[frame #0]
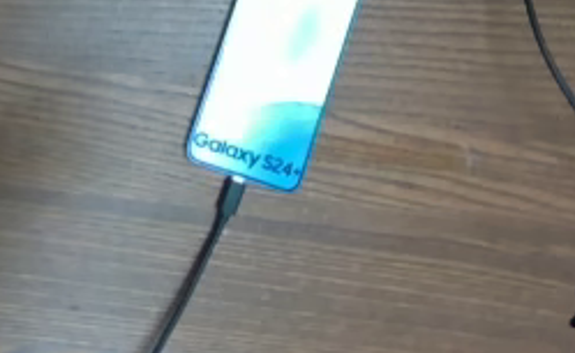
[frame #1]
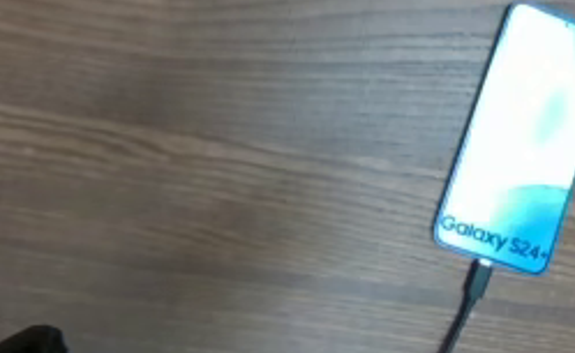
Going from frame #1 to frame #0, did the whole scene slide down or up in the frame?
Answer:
Up.
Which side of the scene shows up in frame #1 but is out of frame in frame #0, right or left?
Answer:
Left.
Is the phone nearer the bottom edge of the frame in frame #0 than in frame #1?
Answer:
No.
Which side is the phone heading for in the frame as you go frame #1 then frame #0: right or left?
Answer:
Left.
